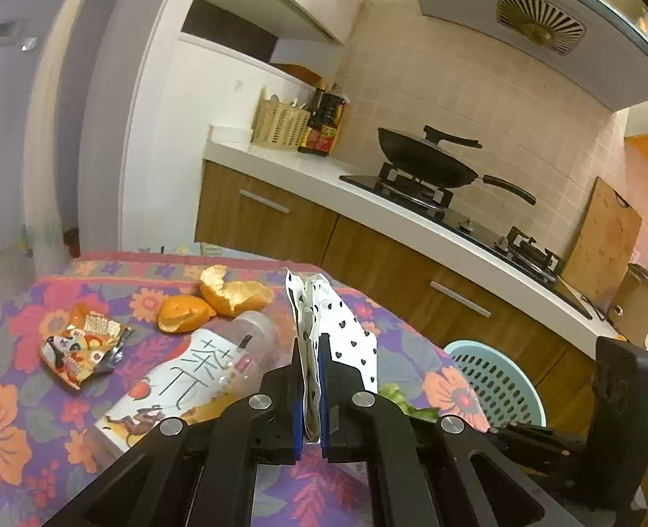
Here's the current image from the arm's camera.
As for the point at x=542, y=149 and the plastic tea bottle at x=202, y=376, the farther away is the point at x=542, y=149.
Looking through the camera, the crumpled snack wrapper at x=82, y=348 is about 0.164m away.
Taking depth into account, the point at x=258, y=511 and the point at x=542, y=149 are 1.222m apart.
